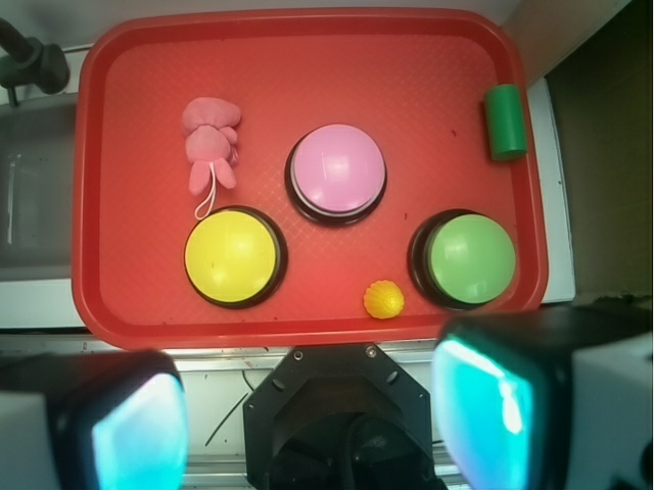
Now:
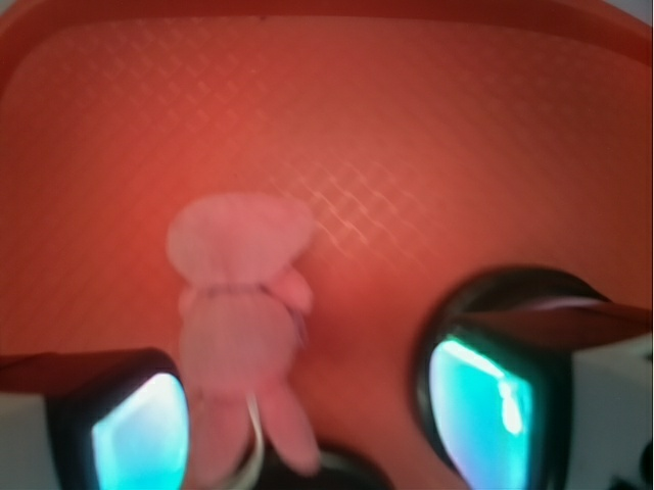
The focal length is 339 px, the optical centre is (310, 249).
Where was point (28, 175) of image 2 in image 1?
[120, 104]
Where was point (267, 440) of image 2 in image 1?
[216, 177]
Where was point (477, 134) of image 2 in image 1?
[313, 80]
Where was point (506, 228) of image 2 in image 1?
[327, 117]
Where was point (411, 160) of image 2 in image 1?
[284, 91]
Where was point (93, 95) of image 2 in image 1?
[151, 72]
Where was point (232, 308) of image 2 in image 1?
[204, 129]
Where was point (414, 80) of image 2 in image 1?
[285, 60]
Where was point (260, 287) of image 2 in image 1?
[215, 127]
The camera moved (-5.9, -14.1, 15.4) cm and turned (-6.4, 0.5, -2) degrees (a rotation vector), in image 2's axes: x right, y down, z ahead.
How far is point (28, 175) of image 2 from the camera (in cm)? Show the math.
Same point in image 1: (120, 104)
Lens distortion: too large to triangulate
Depth ~ 12.3 cm
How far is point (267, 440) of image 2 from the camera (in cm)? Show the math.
Same point in image 1: (216, 177)
Lens distortion: small
Corrected for the turn = (216, 177) rotated by (6.4, -0.5, 2) degrees = (213, 133)
Shift in y = 133 - 440 = -307 px
Pixels from centre = 133 - 249 = -116 px
Depth = (focal length * move down - pixels from centre * move ahead) / shift = (339 * (-14.1) - (-116) * 15.4) / (-307) = (-4779.9 - (-1786.4)) / (-307) = -2993.5 / (-307) = 9.8 cm
